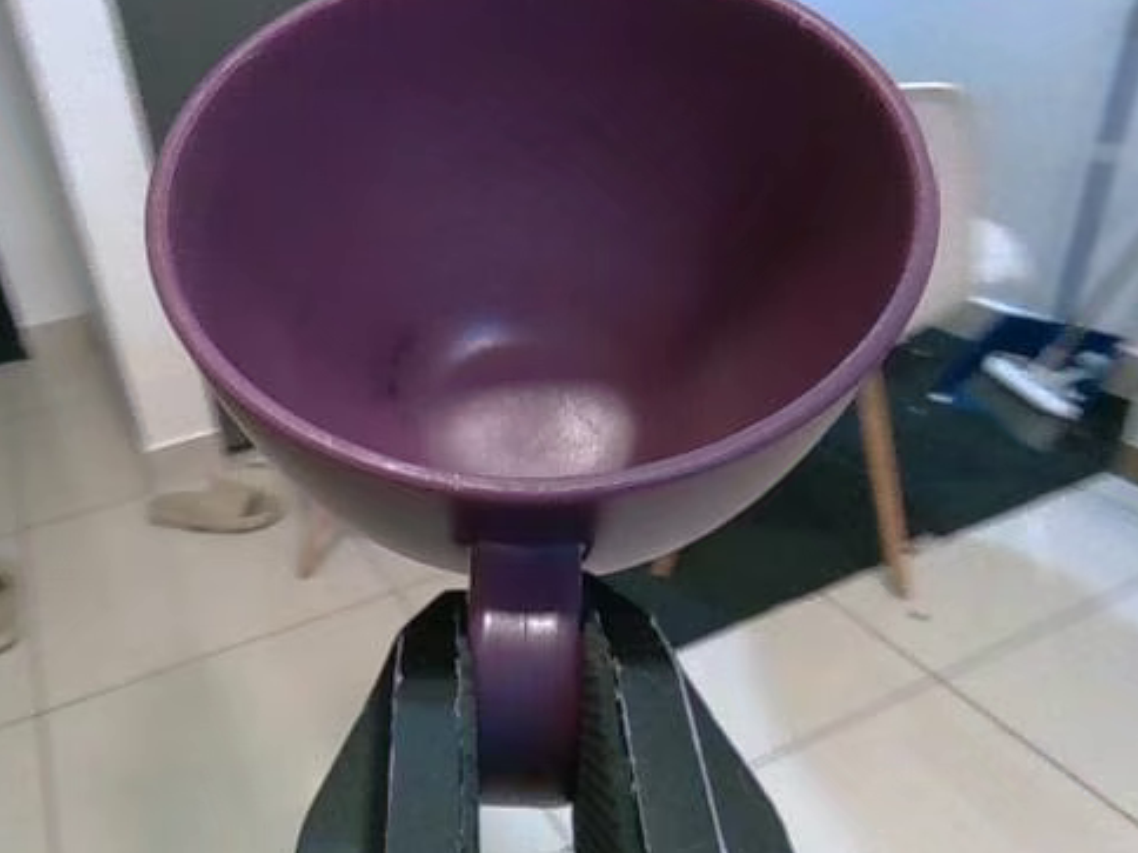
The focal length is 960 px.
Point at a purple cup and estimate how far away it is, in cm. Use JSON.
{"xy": [544, 238], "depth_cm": 15.2}
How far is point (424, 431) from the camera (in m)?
0.156
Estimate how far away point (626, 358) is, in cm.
15.3
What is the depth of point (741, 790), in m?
0.076
